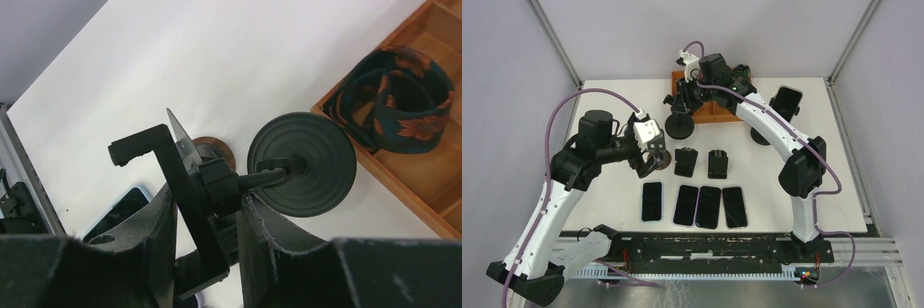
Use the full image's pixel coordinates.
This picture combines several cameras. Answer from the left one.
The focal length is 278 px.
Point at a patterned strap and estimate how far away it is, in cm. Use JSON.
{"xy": [412, 100], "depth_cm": 25.9}
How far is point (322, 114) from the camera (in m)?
0.327
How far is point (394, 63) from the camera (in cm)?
28.2
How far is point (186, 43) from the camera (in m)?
0.457
